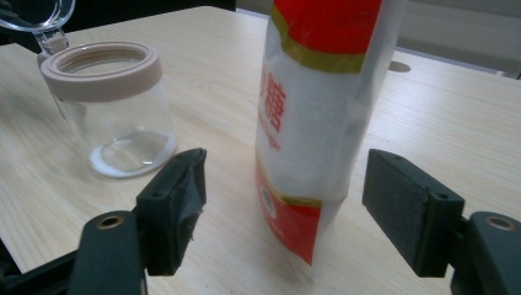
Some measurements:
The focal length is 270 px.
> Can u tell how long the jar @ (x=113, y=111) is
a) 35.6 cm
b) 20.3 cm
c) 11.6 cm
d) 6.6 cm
c
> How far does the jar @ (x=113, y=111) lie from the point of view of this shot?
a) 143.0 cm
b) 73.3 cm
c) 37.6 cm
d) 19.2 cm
d
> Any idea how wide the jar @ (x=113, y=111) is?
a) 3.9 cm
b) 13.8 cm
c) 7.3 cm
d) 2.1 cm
c
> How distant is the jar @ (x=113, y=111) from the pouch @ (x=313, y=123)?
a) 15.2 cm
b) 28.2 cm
a
